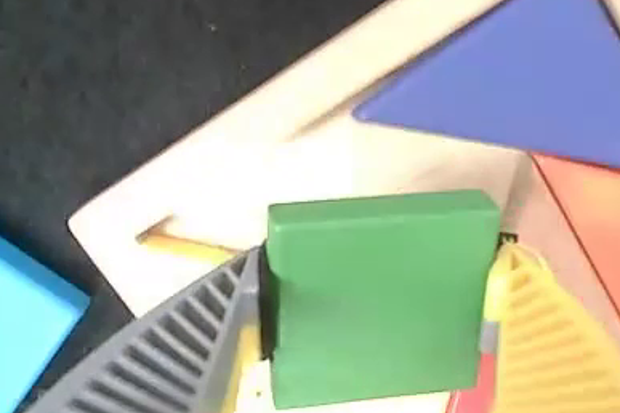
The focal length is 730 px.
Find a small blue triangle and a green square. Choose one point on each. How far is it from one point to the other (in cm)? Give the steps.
Small blue triangle: at (539, 76), depth ≈ 13.6 cm
Green square: at (378, 276), depth ≈ 12.1 cm
Offset in the image plane ≈ 4.7 cm
Depth offset = 13.6 − 12.1 = 1.5 cm
Straight-line distance = √(offset in the image plane² + depth offset²) = √(4.7² + 1.5²) = 4.9 cm
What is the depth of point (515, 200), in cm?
14.7
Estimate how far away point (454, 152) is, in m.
0.144
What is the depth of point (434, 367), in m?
0.132
